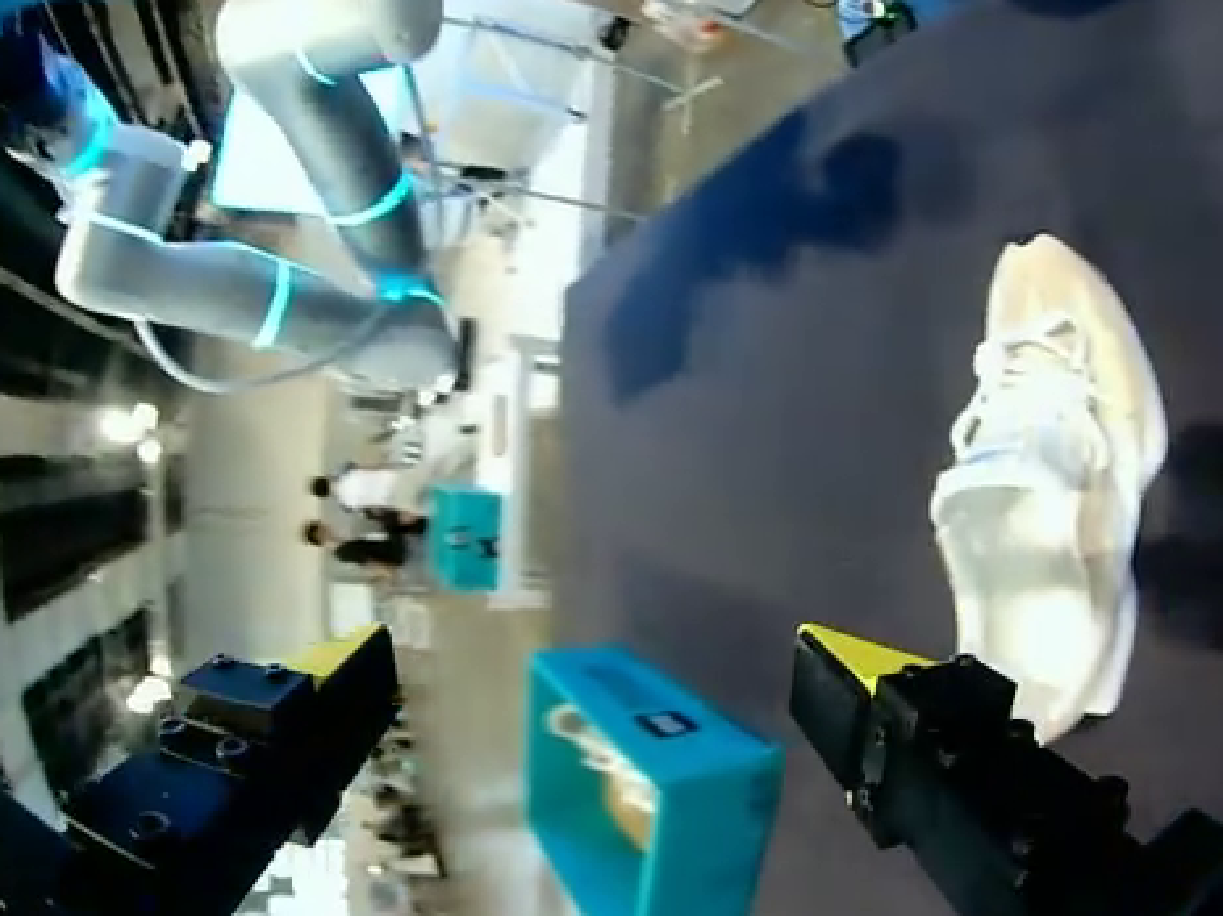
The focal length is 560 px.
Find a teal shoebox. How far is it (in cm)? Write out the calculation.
Location: (464, 517)
Opposite edges: (461, 588), (466, 488)
Apparent size = √((466 - 461)² + (588 - 488)²) = 100 px
Real size ≈ 29.3 cm
Distance = focal length × real size / apparent size = 560 × 29.3 / 100 = 164.1 cm
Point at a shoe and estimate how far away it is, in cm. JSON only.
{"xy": [1061, 438], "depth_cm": 18.1}
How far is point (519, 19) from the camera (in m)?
2.80
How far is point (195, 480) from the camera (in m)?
5.27
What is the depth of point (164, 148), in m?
0.35
